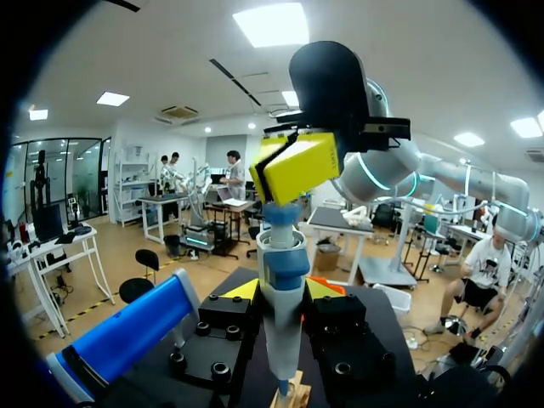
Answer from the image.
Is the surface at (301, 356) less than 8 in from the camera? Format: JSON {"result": false}
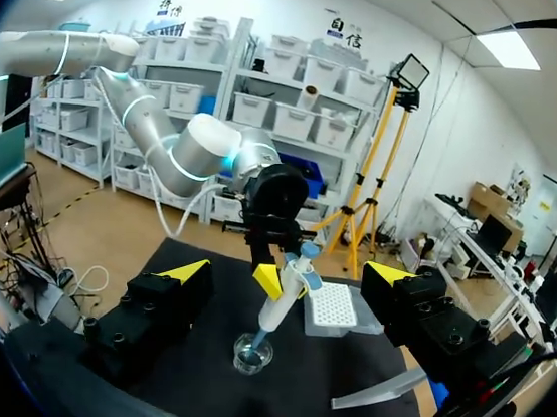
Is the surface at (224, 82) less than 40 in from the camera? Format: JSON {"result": false}
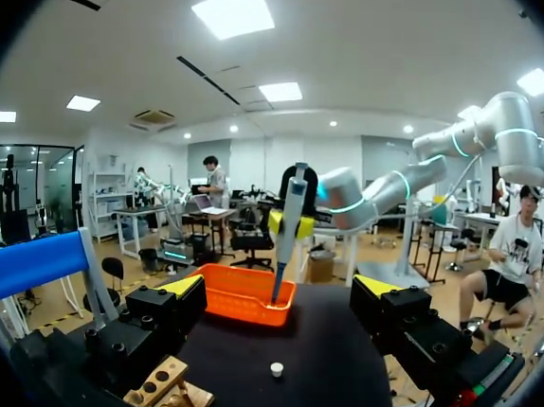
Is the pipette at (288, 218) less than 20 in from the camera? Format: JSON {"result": true}
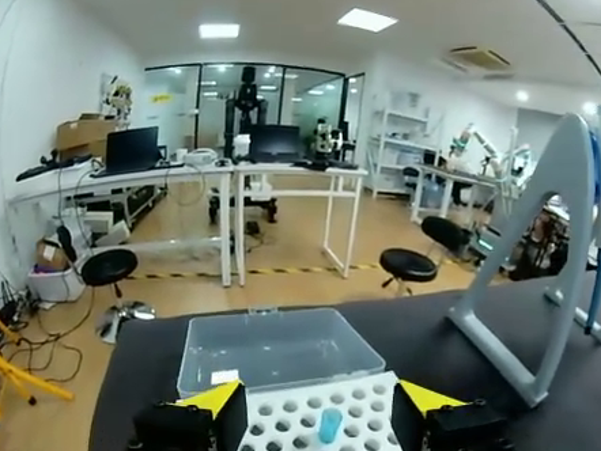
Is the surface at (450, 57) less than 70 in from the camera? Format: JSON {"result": false}
